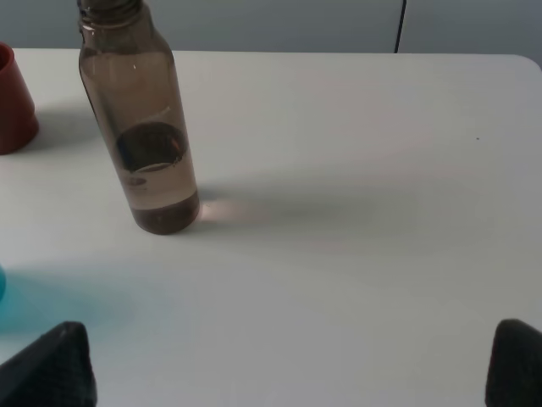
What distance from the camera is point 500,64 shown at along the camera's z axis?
0.611m

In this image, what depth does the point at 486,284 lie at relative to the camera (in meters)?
0.421

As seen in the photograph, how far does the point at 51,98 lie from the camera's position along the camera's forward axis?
58.2cm

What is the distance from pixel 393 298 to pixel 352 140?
187mm

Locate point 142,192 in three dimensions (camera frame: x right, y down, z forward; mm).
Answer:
(-105, -10, 417)

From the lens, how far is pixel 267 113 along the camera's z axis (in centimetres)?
56.4

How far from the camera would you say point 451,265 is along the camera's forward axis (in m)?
0.433

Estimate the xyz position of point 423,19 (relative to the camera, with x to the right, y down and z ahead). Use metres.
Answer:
(0.208, -0.257, 0.719)

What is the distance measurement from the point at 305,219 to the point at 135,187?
152mm

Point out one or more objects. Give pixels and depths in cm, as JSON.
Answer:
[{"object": "white bench", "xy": [356, 255], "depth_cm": 44.1}, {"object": "red cup", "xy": [13, 102], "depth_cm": 49.8}, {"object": "smoky grey-brown bottle", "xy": [148, 127], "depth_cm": 36.7}]

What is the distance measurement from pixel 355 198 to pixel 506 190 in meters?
0.141

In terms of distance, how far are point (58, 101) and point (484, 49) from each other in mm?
580

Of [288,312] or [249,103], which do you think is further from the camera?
[249,103]

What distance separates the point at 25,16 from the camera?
76.9 centimetres

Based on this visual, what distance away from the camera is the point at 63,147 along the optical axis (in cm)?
53.1

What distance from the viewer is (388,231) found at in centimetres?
45.7
